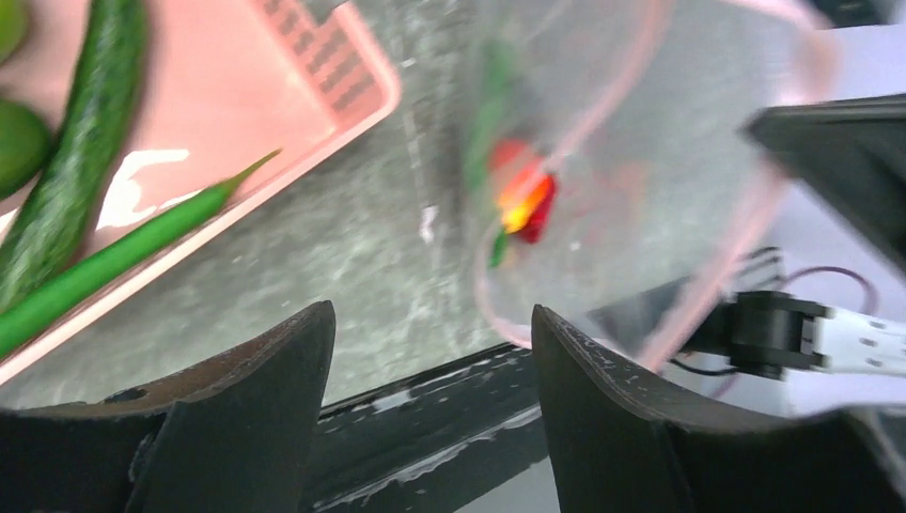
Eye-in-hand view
- Which way is the long green pepper at [27, 320] from the fingertips, left or right, and how far? I need it in millimetres. Number only. Positive means right.
= -187
- Q: lateral offset of the cucumber at [48, 230] from the end effector's fingertips. I need it in millimetres. Number only. Positive means right.
= -202
- How far forward along the tool axis does the cucumber at [48, 230] sit relative to the gripper's fingertips? I need it in millimetres. Number only.
= 77
- how far do the fingers have to go forward to get to the long green pepper at [27, 320]
I need it in millimetres. Number only.
= 27
